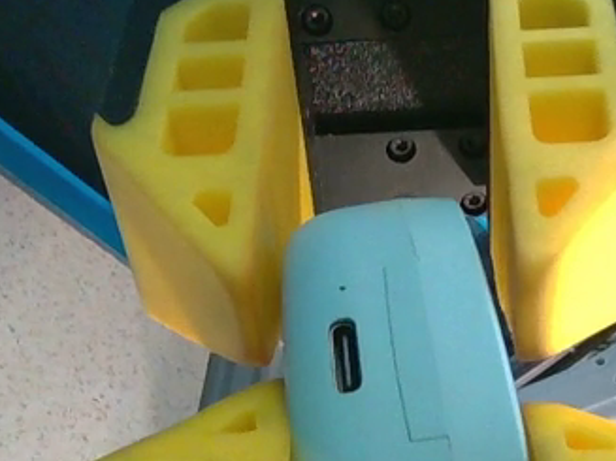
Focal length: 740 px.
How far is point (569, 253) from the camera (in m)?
0.09
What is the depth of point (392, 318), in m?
0.08
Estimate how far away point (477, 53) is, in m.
0.15
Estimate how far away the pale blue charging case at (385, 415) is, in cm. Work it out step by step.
Actual size ≈ 2.4 cm
Edge pixels: (290, 421), (519, 408)
Size in the image = √((519 - 290)² + (421 - 408)²) = 229 px
Depth = focal length · actual size / size in the image = 740 · 2.4 / 229 = 7.8 cm
